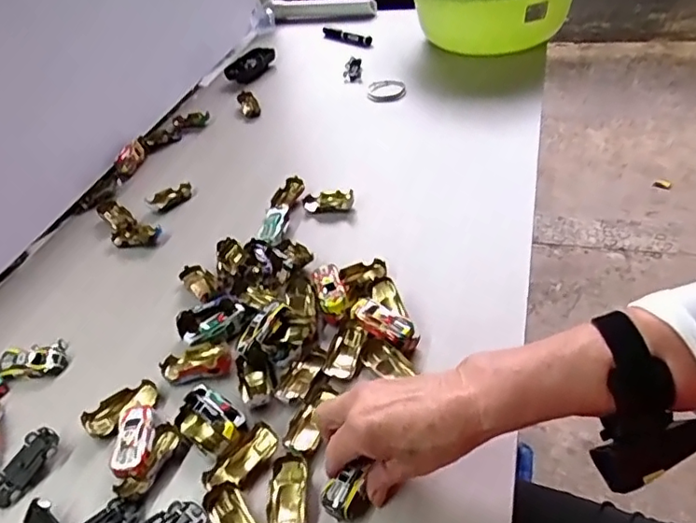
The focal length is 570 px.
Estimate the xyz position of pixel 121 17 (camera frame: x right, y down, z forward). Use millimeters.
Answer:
(-412, -444, 1044)

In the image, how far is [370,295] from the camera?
0.55m

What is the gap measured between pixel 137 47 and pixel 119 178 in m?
0.41

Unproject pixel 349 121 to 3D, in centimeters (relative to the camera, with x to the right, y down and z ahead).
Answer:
(0.2, -22.5, 91.8)

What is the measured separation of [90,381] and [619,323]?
46.0cm

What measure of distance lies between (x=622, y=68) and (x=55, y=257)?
8.400 ft

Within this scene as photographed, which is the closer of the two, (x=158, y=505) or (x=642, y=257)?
(x=158, y=505)

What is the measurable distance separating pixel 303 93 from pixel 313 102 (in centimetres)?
3.7

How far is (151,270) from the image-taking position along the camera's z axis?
25.80 inches

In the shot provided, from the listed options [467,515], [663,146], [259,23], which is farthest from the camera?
[663,146]

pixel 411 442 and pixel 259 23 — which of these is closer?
pixel 411 442

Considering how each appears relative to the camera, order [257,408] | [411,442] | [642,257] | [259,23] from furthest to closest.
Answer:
[642,257]
[259,23]
[257,408]
[411,442]

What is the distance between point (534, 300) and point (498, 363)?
116.0 cm

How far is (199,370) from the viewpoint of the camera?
0.51 meters

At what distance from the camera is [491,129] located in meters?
0.81

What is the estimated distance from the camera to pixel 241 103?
926 mm

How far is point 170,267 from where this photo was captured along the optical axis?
25.70 inches

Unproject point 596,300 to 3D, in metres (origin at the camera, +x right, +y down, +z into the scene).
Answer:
(0.652, 0.102, 1.483)

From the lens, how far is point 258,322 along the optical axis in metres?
0.52

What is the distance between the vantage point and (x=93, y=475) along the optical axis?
45.6 cm

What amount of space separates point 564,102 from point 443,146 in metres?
1.83

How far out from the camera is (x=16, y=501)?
0.45 meters

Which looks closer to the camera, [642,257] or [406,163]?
[406,163]
